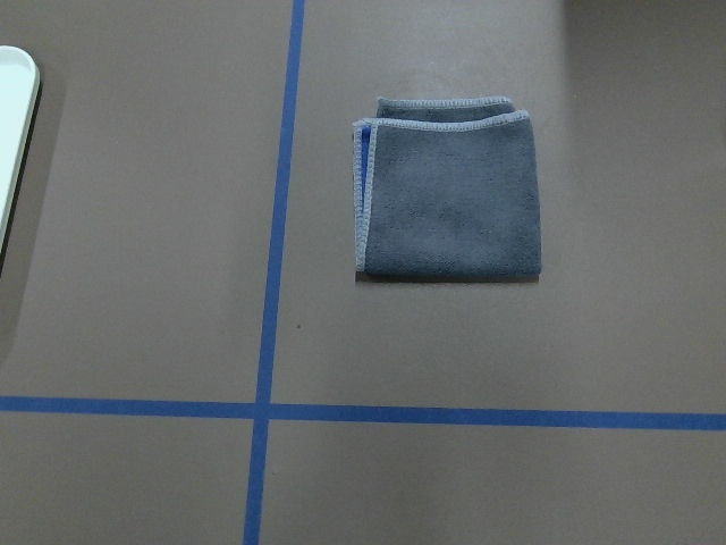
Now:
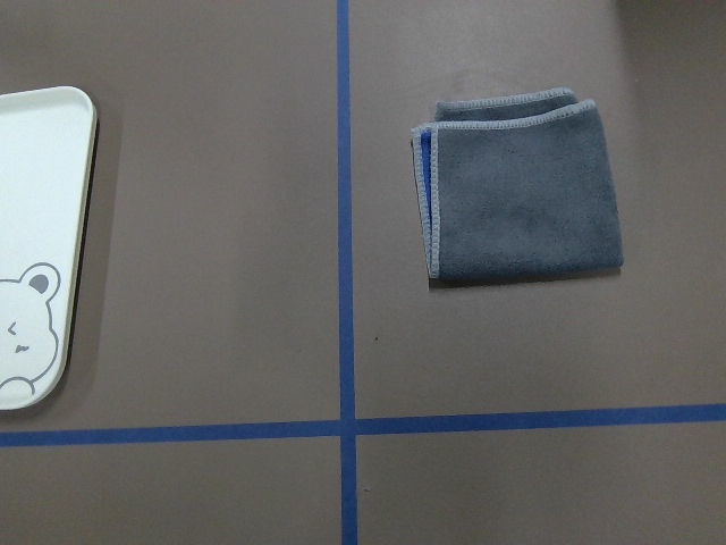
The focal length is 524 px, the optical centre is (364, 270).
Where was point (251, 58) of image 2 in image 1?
[203, 36]
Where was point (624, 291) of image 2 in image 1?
[540, 298]
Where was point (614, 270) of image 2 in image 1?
[532, 277]
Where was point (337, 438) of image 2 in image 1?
[250, 421]
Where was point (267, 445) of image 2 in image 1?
[180, 424]
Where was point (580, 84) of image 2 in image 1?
[521, 93]
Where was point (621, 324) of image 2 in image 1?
[533, 329]
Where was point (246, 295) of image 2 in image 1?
[174, 274]
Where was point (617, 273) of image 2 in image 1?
[535, 279]
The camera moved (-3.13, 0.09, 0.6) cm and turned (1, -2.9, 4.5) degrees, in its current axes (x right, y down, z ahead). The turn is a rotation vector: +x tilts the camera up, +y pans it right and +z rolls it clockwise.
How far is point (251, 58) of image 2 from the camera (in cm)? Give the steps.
In image 1: (203, 36)
Lens distortion: small
With the camera's turn undone = (203, 36) rotated by (-1, 2.9, -4.5) degrees = (216, 62)
Parallax in x = 216 - 251 = -35 px
Pixels from centre = 216 - 364 = -148 px
Depth = (focal length · move right - pixels from centre · move ahead) / parallax = (524 · (-3.13) - (-148) · 0.6) / (-35) = (-1640.12 - (-88.8)) / (-35) = -1551.32 / (-35) = 44.3 cm
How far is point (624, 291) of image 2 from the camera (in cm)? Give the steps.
In image 1: (540, 298)
Lens distortion: small
With the camera's turn undone = (540, 298) rotated by (-1, 2.9, -4.5) degrees = (572, 293)
Parallax in x = 572 - 624 = -52 px
Pixels from centre = 572 - 364 = 208 px
Depth = (focal length · move right - pixels from centre · move ahead) / parallax = (524 · (-3.13) - 208 · 0.6) / (-52) = (-1640.12 - 124.8) / (-52) = -1764.92 / (-52) = 33.9 cm
